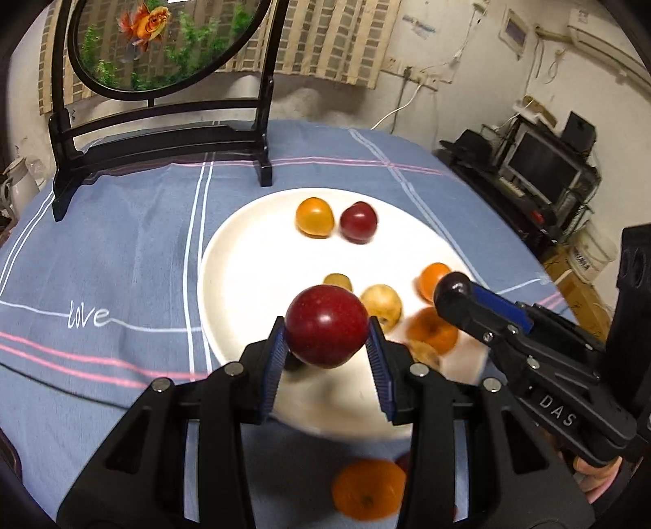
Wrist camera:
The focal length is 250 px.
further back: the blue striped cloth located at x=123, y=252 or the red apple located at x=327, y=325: The blue striped cloth
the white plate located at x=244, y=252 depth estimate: 21 centimeters
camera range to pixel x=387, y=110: 98 centimeters
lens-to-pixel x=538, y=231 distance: 71 centimeters
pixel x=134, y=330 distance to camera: 15 centimeters
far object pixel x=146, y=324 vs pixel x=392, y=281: Pixel x=392, y=281
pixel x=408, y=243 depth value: 28 centimeters
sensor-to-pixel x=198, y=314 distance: 18 centimeters
